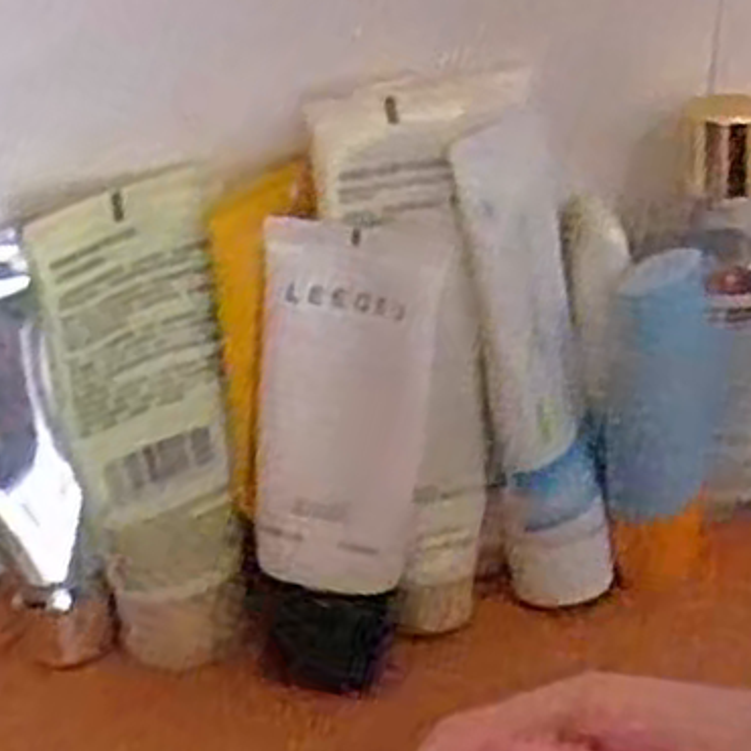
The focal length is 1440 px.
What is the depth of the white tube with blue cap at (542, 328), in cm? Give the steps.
Edge pixels: (495, 118), (567, 609)
Physical span ≈ 15.1 cm
Span in pixels = sqrt((567 - 495)^2 + (609 - 118)^2) = 496 px
Depth = focal length * physical span / span in pixels = 1440 * 15.1 / 496 = 43.8 cm
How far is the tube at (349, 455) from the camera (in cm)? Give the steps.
Edge pixels: (361, 220), (337, 695)
Physical span ≈ 13.8 cm
Span in pixels = sqrt((361 - 337)^2 + (695 - 220)^2) = 476 px
Depth = focal length * physical span / span in pixels = 1440 * 13.8 / 476 = 41.7 cm
